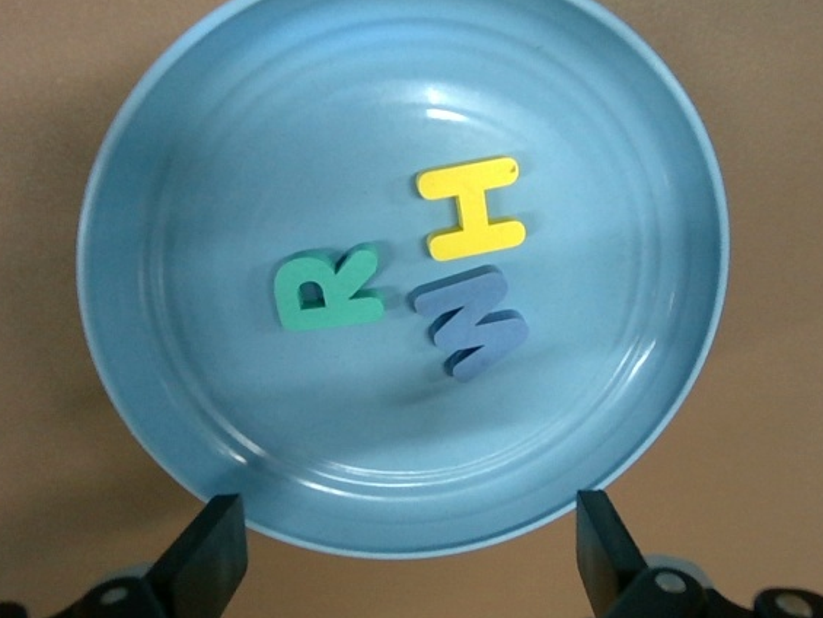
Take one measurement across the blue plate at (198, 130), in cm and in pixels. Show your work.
Physical size ≈ 19.2 cm
Edges: (77, 255), (729, 255)
Size in pixels = 729 - 77 = 652 px
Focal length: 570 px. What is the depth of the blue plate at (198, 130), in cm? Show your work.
Distance = focal length · physical size / size in pixels = 570 · 19.2 / 652 = 16.8 cm
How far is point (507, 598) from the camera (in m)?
0.263
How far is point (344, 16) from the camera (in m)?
0.153
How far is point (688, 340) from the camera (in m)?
0.195
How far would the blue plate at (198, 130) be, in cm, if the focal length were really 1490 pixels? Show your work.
Distance = focal length · physical size / size in pixels = 1490 · 19.2 / 652 = 43.9 cm
